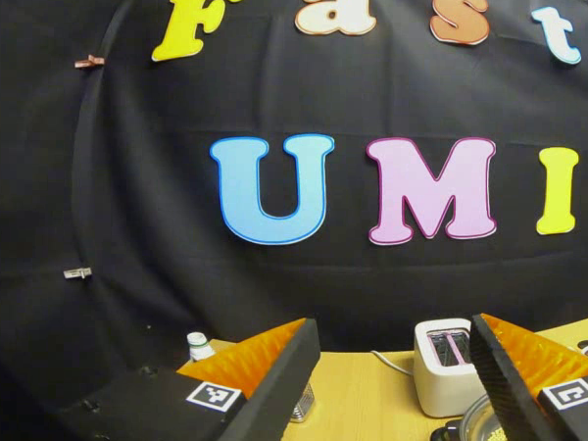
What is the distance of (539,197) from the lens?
20.54 inches

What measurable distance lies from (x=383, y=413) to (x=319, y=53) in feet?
2.441

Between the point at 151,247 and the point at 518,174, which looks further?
the point at 151,247

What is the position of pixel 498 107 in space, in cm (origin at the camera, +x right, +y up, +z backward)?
(41.6, 26.5, -50.8)

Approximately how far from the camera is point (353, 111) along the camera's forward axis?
1.864ft

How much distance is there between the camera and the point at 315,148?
58.9 cm

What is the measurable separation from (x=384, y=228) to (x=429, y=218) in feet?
0.307

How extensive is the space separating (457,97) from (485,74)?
0.099 meters

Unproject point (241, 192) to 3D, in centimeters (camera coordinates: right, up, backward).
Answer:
(-10.8, 6.1, -63.3)

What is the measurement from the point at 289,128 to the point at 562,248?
687 millimetres

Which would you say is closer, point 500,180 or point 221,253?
point 500,180

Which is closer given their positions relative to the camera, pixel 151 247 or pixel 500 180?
pixel 500 180

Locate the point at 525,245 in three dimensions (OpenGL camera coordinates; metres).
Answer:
(0.492, -0.082, -0.545)

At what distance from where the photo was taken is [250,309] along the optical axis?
678 millimetres

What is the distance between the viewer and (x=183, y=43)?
1.976 feet

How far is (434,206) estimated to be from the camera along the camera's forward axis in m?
0.568

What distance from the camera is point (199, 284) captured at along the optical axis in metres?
0.690

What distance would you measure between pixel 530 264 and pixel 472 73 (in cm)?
50.6

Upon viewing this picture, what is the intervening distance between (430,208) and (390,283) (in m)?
0.196

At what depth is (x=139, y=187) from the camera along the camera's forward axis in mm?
675

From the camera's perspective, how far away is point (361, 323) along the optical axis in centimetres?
64.4
